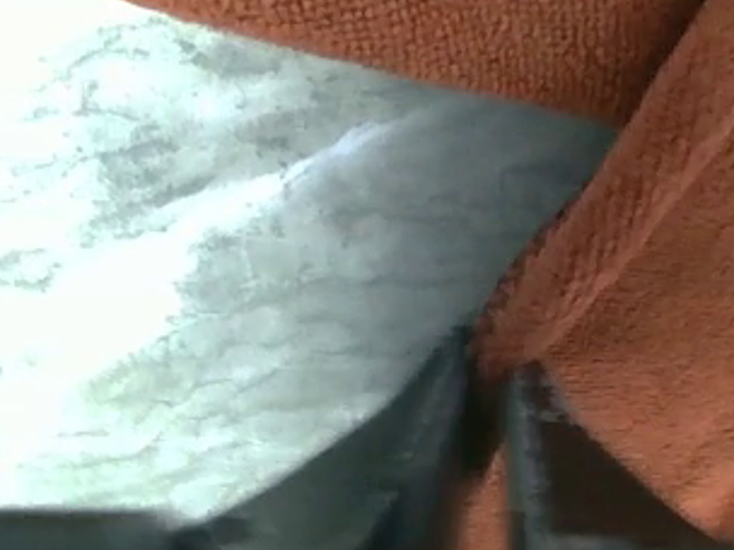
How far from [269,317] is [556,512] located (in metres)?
0.071

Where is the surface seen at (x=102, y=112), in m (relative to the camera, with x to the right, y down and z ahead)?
(-0.032, -0.020, 0.121)

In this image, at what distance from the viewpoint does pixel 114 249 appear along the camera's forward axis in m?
0.133

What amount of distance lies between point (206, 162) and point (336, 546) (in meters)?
0.065

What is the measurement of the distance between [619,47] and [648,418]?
0.074 meters

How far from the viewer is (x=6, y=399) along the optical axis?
0.478 feet

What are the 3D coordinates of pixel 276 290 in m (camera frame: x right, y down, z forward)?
(-0.012, 0.002, 0.140)

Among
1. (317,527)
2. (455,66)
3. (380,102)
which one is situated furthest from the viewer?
(380,102)

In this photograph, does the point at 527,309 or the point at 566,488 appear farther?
the point at 527,309

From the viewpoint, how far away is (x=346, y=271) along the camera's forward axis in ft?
0.458

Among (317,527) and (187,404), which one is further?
(187,404)

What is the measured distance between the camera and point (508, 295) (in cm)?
13.4

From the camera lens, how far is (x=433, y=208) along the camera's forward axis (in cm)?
13.5

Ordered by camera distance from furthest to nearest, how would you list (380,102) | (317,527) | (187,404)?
(187,404)
(380,102)
(317,527)

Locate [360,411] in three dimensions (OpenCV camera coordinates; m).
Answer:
(0.000, 0.016, 0.110)

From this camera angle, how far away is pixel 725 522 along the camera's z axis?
181mm

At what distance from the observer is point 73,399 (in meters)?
0.147

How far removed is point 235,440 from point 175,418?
0.010 m

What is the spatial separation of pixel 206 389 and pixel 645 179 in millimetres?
74

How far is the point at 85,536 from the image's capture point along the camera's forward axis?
42 millimetres

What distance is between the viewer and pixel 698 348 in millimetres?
148

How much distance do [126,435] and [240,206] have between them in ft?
0.146

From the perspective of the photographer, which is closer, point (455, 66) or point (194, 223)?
point (455, 66)
